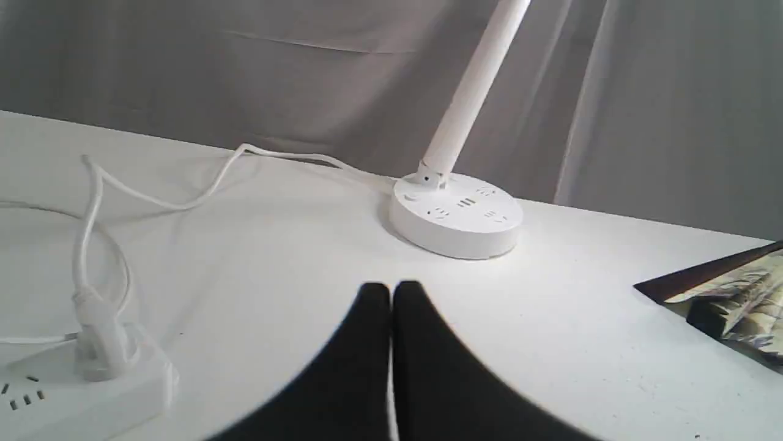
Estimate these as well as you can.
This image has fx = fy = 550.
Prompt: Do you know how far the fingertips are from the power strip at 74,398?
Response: Around 26.2 cm to the power strip at 74,398.

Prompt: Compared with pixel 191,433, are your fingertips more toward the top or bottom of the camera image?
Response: The fingertips are nearer the top of the camera image than pixel 191,433.

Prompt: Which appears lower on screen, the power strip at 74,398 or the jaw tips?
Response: The power strip at 74,398 is lower in the image.

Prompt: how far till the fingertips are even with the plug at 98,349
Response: 16.1 cm forward.

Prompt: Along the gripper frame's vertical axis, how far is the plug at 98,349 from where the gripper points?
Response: The TCP, moving up or down in the gripper's frame to center on the plug at 98,349, needs to go 12.3 cm down.

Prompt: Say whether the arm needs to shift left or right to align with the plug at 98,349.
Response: My answer: left.

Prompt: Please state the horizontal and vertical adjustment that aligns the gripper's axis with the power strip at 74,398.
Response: The gripper should go 16.9 cm left and 14.1 cm down.

